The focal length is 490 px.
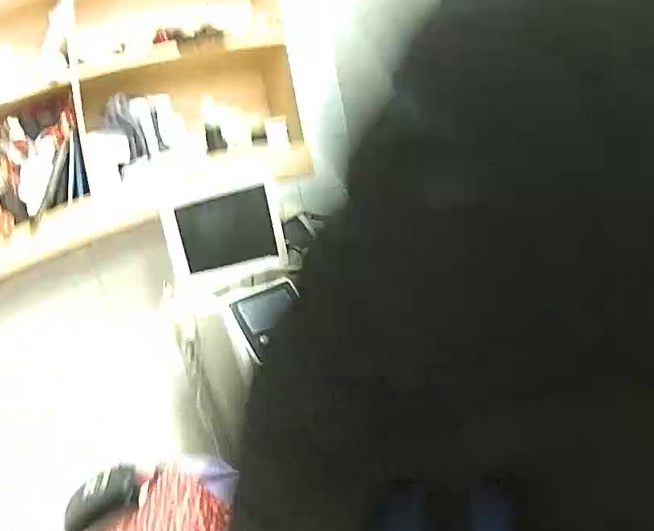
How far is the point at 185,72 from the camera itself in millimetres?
1487

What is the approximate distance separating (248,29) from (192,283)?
0.865 meters

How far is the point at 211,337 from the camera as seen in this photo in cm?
132.8

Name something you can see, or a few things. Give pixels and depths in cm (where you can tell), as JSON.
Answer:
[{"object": "wooden wall shelf", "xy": [90, 90], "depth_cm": 131.5}, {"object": "white monitor", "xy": [223, 230], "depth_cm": 138.7}, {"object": "large black garment", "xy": [651, 226]}]

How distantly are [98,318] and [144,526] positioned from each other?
967 millimetres

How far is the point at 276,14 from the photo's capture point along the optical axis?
1.553 meters

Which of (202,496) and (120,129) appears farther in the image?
(120,129)

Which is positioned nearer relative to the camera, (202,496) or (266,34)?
(202,496)

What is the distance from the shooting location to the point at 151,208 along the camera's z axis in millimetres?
1358

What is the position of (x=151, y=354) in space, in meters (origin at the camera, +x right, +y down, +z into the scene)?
(-0.632, 0.283, 1.666)

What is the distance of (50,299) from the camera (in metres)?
1.433

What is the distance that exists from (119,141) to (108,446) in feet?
3.191

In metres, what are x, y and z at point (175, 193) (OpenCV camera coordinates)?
(-0.438, -0.216, 1.370)

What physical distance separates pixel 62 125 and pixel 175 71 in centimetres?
39.3

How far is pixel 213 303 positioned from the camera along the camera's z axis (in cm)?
130.7

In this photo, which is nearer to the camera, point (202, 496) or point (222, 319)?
point (202, 496)

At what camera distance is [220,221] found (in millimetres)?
1381

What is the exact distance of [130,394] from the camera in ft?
5.244
